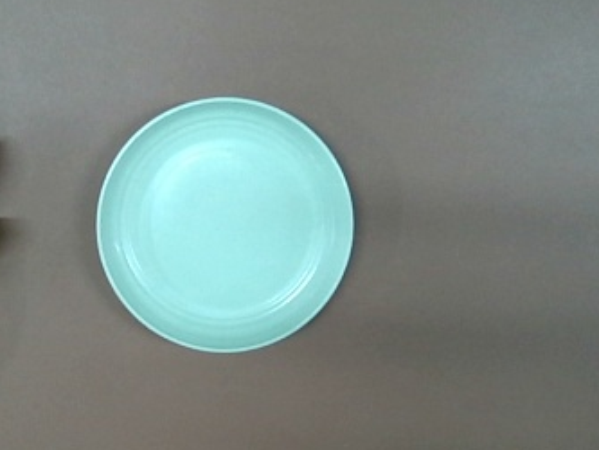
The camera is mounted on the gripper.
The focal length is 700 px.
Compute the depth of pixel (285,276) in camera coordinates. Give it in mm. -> 571 mm.
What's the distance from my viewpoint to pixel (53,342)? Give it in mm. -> 563 mm.
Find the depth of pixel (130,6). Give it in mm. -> 535 mm.
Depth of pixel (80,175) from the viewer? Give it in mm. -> 547 mm.
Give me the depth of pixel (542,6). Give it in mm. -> 570 mm.
